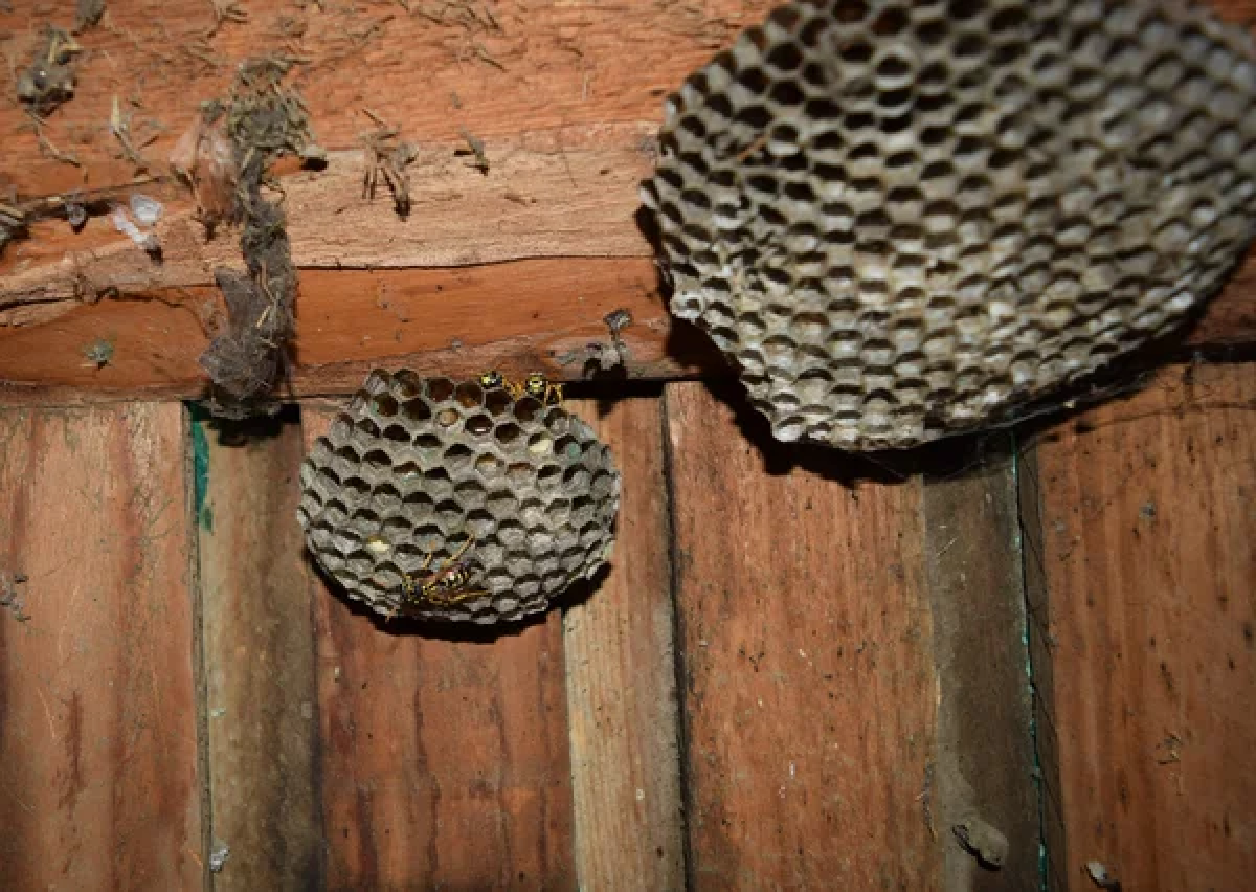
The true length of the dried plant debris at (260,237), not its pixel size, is 7 cm.
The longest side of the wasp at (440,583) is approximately 2 cm.
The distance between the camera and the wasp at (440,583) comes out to 27 cm.
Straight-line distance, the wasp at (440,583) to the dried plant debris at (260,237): 8 cm.
